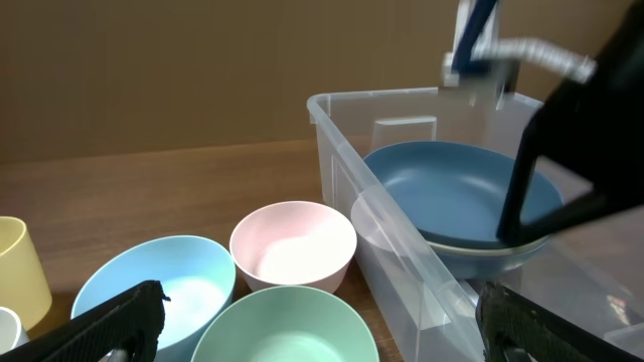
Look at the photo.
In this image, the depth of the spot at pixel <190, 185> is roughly 48.1 centimeters.
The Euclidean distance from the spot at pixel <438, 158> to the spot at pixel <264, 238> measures 24.8 centimeters.
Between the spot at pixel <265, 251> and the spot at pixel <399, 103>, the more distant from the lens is the spot at pixel <399, 103>.
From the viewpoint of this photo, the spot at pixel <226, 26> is 50.3 centimeters away.
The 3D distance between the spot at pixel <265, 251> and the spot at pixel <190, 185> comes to 20.1 centimeters.
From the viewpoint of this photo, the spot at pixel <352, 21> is 53.8 centimeters away.
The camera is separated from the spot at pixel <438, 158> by 43.2 centimeters.
